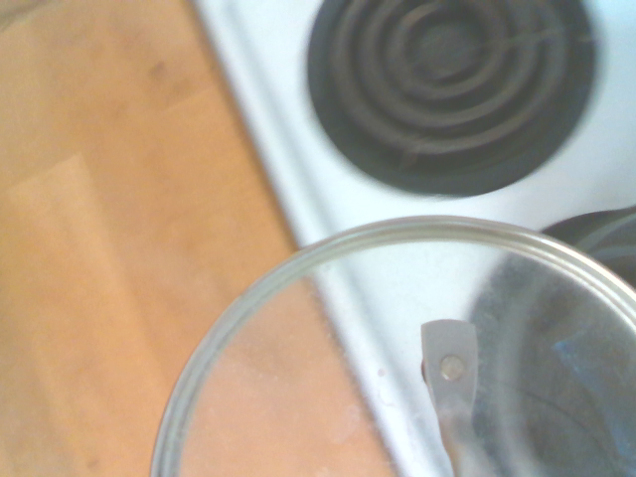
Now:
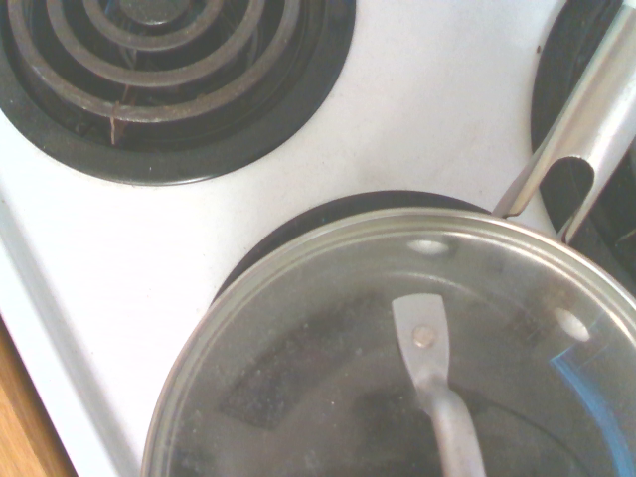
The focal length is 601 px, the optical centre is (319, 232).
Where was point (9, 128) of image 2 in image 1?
[322, 156]
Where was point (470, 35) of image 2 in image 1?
out of view
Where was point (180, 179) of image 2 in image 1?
[451, 197]
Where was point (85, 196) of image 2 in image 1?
[379, 208]
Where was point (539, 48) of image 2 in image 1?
out of view
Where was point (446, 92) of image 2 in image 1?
out of view
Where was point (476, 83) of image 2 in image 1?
out of view
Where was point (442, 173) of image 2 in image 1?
out of view
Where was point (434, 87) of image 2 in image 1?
out of view
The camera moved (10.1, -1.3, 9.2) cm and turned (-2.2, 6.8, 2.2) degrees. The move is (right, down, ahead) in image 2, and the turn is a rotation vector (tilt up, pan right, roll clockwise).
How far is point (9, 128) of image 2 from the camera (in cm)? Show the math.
Same point in image 1: (322, 156)
Lens distortion: small
With the camera's turn undone = (322, 156) rotated by (2.2, -6.8, -2.2) degrees = (247, 133)
Parallax in x = 247 - 9 = 238 px
Pixels from centre = 247 - 319 = -72 px
Depth = (focal length · move right - pixels from centre · move ahead) / parallax = (601 · 10.1 - (-72) · 9.2) / 238 = (6070.1 - (-662.4)) / 238 = 6732.5 / 238 = 28.3 cm
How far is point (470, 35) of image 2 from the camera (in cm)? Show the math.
Same point in image 1: out of view, so can't triangulate
Depth by eye ≈ 30.1 cm
